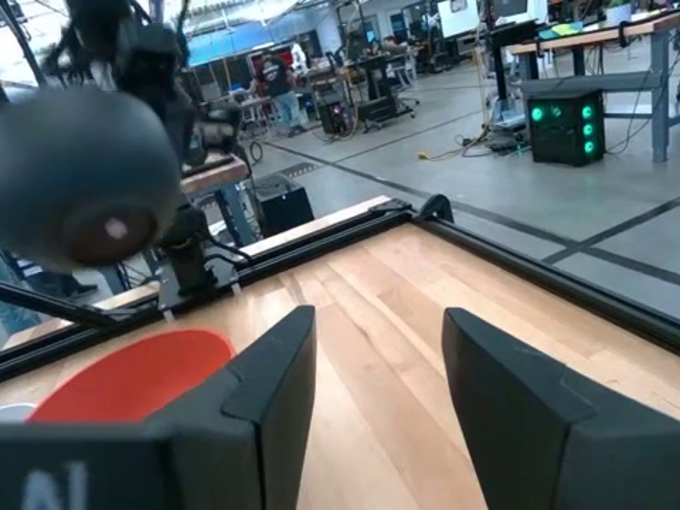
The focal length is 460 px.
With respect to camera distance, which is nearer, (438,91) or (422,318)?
(422,318)

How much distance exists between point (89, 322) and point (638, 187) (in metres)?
3.036

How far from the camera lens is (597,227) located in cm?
244.7

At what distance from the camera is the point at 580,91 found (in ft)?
10.414

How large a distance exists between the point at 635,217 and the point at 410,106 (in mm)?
3717

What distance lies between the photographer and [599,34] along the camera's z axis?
2808mm

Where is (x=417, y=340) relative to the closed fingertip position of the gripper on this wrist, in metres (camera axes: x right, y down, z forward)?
(0.070, 0.073, 0.371)

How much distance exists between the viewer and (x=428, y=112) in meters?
5.462

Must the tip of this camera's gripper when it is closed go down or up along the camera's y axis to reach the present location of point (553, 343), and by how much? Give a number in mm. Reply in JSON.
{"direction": "down", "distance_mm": 64}

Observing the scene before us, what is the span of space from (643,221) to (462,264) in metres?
2.266

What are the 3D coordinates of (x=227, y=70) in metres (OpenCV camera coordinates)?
(-1.153, -1.894, 4.612)

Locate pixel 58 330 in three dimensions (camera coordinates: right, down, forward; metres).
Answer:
(-0.437, 0.118, 0.701)

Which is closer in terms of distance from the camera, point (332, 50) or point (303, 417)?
point (303, 417)

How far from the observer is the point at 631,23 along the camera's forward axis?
2.677 metres

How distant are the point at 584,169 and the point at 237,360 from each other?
3692mm

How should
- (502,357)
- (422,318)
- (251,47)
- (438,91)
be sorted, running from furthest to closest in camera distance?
1. (438,91)
2. (251,47)
3. (422,318)
4. (502,357)

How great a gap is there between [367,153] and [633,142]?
7.811 feet

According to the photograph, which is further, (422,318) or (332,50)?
(332,50)

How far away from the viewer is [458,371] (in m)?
0.095

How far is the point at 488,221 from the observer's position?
2.897 metres

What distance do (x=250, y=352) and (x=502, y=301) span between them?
0.468 meters

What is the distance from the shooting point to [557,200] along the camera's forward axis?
2.888 metres

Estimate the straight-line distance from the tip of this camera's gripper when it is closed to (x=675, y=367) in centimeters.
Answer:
35.5

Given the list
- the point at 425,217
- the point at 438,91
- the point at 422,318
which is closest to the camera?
the point at 422,318

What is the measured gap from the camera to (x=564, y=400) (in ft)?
0.205

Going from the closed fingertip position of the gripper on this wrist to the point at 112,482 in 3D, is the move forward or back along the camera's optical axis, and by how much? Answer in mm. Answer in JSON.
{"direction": "back", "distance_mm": 76}

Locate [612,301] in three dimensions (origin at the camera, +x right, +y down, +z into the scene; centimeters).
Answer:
(26.0, 4.4, 42.7)
